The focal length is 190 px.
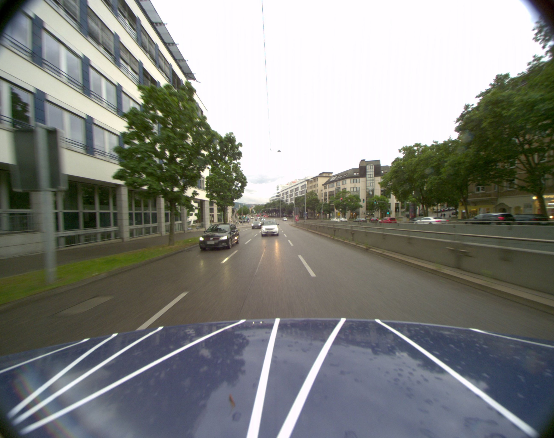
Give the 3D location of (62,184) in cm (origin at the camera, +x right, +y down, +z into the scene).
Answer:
(-568, -97, 511)

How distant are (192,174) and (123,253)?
18.5ft

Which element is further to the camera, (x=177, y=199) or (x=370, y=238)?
(x=177, y=199)

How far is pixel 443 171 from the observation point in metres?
28.8

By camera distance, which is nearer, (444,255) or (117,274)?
(444,255)

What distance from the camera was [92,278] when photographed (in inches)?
225

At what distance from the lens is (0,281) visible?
5645mm

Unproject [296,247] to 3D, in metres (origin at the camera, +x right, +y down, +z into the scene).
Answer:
(1.08, 1.52, 11.10)

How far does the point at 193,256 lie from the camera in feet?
30.7

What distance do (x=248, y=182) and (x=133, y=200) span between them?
1193 cm

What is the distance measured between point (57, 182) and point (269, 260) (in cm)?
664

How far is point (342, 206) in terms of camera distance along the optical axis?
7730 cm

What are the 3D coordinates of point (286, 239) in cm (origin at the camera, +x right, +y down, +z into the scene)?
(71, 149, 1562)

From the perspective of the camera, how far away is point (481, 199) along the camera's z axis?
33588mm

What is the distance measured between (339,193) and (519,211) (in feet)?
160

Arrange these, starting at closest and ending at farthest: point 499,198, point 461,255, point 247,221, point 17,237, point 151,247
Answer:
point 461,255
point 17,237
point 151,247
point 499,198
point 247,221

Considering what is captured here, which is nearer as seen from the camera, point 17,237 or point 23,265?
point 23,265

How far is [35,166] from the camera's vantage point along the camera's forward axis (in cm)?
475

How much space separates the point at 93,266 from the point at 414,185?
48.1 m

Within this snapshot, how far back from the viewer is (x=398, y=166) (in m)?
38.0

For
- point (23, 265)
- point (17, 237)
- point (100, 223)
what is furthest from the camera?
point (100, 223)

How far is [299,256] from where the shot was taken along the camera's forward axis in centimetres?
870

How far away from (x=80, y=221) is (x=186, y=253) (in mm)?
9083
